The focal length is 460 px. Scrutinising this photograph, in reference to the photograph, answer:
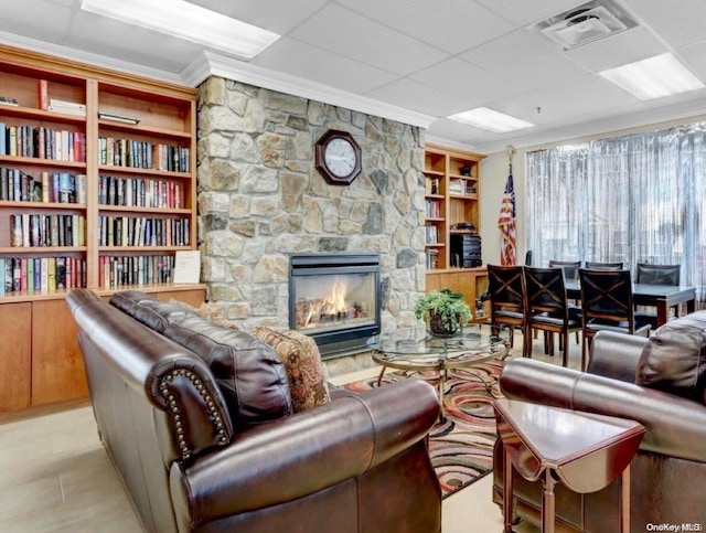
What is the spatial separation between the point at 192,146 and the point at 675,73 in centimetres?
411

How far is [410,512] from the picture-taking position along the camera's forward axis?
1.53m

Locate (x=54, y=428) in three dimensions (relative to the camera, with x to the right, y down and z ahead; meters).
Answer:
(-1.85, 1.00, 2.85)

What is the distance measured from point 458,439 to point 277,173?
2.51m

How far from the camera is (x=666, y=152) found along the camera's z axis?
4859mm

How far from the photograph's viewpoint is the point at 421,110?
4.80 m

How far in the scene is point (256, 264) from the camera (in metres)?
3.78

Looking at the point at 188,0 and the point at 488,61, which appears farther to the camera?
the point at 488,61

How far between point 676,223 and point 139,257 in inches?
205

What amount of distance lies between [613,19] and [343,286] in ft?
9.62

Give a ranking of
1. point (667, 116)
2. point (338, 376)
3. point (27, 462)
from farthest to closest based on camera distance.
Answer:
1. point (667, 116)
2. point (338, 376)
3. point (27, 462)

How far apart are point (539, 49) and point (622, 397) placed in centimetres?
281

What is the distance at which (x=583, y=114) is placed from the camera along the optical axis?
5.01m

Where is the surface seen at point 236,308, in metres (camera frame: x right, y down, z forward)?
(-0.93, 0.34, 3.68)

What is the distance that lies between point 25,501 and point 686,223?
5764mm

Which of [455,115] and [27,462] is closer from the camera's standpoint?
[27,462]

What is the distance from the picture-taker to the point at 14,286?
126 inches

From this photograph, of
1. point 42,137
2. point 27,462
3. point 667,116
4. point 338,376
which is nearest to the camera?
point 27,462

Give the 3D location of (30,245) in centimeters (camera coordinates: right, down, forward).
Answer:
(-226, -15, 322)

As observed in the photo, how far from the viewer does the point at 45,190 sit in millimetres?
3283

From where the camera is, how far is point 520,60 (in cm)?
355

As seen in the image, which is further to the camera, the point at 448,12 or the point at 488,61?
the point at 488,61

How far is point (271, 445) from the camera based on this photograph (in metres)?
1.20
